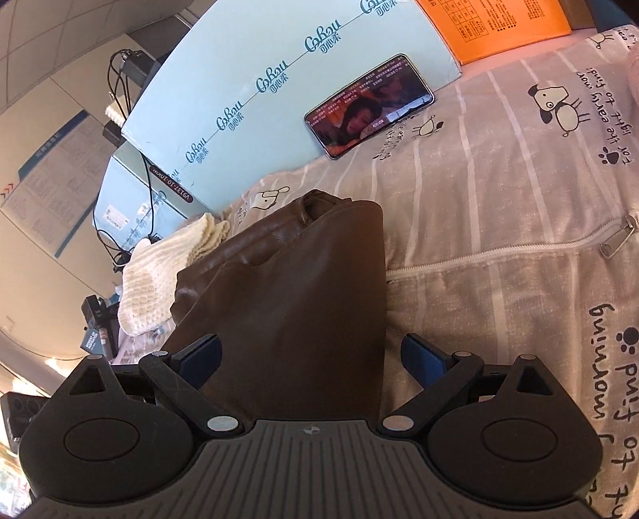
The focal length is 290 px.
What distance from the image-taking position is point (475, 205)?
16.6 centimetres

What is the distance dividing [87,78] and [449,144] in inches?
130.22

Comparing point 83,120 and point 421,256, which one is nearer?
point 421,256

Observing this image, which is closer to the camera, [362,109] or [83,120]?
[362,109]

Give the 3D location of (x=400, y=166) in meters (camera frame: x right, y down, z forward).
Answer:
(0.080, -0.086, 0.241)

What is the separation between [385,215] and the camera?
22.6 cm

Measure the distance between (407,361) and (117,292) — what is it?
1.05 m

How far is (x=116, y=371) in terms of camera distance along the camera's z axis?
75 millimetres

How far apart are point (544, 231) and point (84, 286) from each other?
2425 millimetres

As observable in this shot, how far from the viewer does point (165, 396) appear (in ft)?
0.22

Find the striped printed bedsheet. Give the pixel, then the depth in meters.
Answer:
(499, 199), 0.154 meters

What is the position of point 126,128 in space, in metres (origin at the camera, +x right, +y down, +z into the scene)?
(-0.311, -0.233, 0.398)

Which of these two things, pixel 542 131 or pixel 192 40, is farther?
pixel 192 40

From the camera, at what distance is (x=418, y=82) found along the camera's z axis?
29.3 cm

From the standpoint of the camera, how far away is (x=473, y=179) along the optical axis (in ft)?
0.58

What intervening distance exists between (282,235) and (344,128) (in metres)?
0.21

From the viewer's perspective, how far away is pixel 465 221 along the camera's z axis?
0.541 feet

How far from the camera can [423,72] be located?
29.6cm
